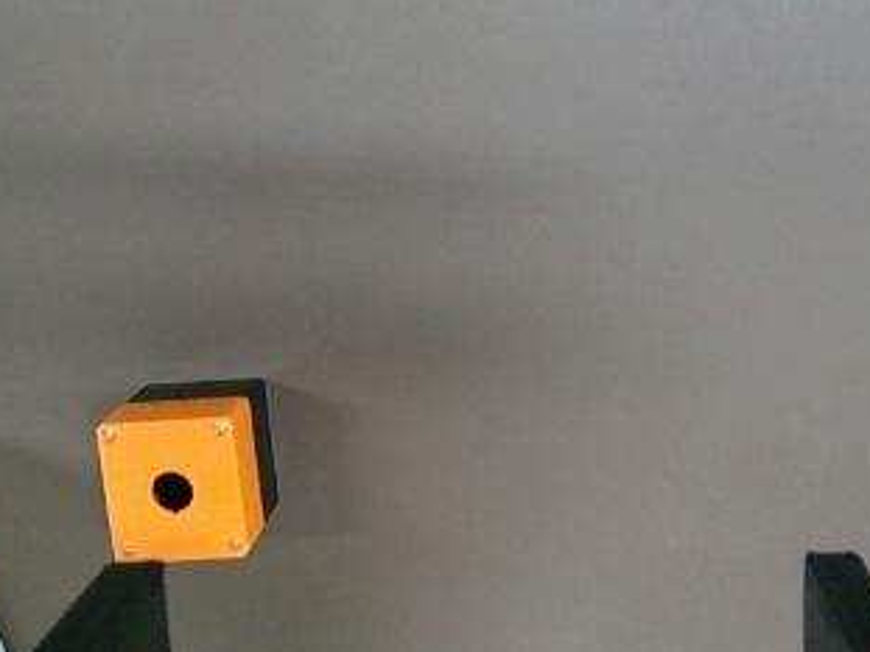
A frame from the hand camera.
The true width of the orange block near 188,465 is 8.8 cm.
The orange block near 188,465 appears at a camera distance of 55.7 cm.
